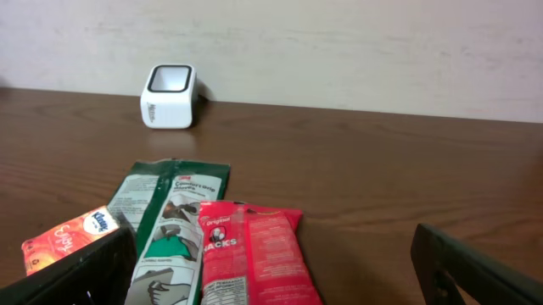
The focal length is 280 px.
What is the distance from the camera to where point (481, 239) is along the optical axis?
31.2 cm

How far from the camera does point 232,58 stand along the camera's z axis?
0.567m

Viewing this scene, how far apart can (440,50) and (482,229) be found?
370 millimetres

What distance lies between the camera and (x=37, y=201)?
12.99 inches

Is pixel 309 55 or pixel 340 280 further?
pixel 309 55

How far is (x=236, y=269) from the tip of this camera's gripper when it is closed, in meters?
0.152

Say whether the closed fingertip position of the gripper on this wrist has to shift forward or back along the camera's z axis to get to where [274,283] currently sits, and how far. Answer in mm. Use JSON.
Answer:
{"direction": "forward", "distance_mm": 123}

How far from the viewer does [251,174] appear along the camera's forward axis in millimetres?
395

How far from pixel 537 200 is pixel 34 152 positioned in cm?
73.0

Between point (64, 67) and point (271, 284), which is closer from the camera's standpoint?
point (271, 284)

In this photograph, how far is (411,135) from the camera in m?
0.522

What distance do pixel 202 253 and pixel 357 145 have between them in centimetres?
32.7

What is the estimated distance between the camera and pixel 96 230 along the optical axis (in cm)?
25.4

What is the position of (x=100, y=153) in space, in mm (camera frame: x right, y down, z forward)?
(-259, 4, 421)

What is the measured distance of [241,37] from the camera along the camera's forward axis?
54.5cm

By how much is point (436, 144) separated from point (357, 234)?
0.298m

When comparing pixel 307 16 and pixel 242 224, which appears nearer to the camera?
pixel 242 224

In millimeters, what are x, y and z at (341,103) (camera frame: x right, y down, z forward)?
(159, -105, 606)

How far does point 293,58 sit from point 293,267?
1.440 ft

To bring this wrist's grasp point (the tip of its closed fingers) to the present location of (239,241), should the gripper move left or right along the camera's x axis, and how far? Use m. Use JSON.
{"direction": "left", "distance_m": 0.027}

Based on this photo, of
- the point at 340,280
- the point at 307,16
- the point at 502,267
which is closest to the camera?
the point at 502,267

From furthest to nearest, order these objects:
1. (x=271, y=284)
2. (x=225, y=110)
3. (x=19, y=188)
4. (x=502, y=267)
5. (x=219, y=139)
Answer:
1. (x=225, y=110)
2. (x=219, y=139)
3. (x=19, y=188)
4. (x=271, y=284)
5. (x=502, y=267)

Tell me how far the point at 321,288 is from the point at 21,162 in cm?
44.3

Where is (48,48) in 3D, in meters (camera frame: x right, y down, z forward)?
(-0.467, -0.218, 0.578)

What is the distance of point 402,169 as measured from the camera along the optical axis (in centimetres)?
42.4

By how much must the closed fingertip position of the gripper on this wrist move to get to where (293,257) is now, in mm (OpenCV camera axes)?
(21, 56, 141)

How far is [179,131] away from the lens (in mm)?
492
